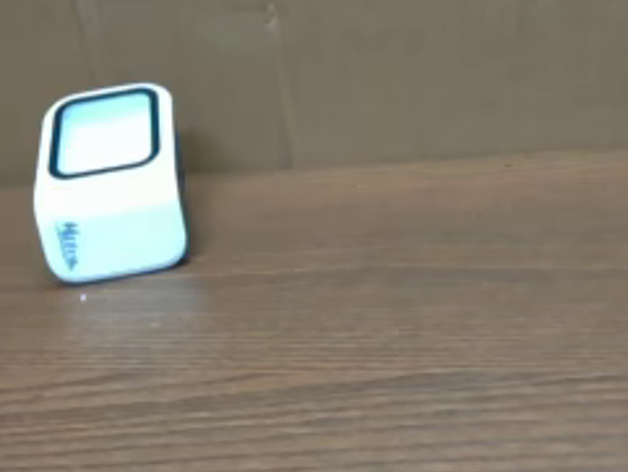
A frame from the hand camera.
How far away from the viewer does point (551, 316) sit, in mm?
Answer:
440 millimetres
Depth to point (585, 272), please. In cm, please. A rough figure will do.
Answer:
47 centimetres
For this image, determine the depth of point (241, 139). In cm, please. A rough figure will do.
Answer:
66 centimetres
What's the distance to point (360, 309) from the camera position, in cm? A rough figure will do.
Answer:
47 centimetres
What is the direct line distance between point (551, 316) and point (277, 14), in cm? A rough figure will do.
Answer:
30 centimetres
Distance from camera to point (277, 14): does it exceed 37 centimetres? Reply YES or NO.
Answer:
YES
